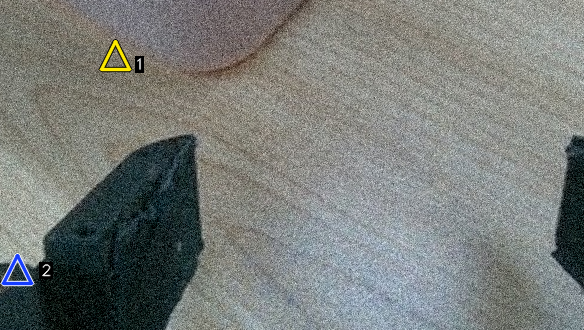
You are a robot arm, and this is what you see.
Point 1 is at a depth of 152 millimeters.
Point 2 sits 67 millimeters from the camera.
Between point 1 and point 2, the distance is 97 millimeters.
